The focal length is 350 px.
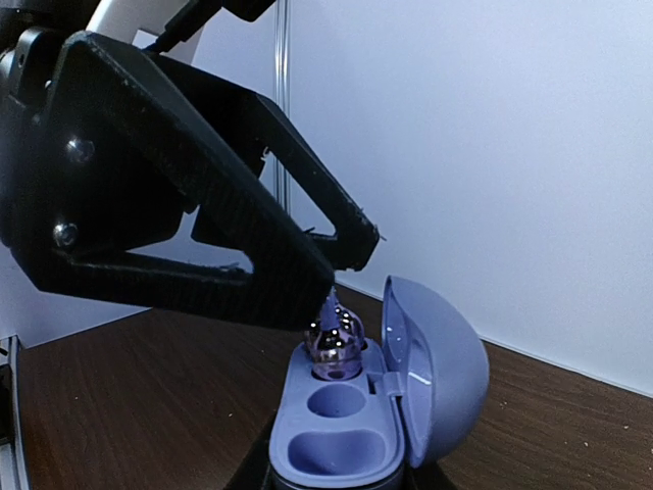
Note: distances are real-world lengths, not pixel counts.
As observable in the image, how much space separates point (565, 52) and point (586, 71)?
0.045 meters

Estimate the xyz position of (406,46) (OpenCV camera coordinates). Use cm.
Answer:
(14.5, -37.9, 58.5)

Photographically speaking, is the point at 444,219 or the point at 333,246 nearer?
the point at 333,246

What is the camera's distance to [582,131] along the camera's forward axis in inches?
16.30

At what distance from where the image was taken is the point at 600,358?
0.443 m

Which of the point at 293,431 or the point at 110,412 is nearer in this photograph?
the point at 293,431

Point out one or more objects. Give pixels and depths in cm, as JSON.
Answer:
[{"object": "open charging case", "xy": [347, 429], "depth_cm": 6.1}]

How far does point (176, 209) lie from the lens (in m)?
0.122

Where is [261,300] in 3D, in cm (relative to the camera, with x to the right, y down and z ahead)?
(-1.4, 1.2, 6.9)

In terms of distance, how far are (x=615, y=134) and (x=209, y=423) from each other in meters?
0.700

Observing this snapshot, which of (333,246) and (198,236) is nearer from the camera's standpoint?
(333,246)

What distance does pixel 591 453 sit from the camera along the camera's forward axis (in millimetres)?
296

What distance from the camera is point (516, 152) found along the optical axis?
49.8 centimetres

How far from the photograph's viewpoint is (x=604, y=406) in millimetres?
367

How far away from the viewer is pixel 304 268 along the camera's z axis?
6.6 centimetres

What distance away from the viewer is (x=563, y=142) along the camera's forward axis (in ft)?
1.440

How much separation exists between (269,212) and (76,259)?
5.2cm

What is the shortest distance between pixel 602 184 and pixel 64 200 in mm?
592
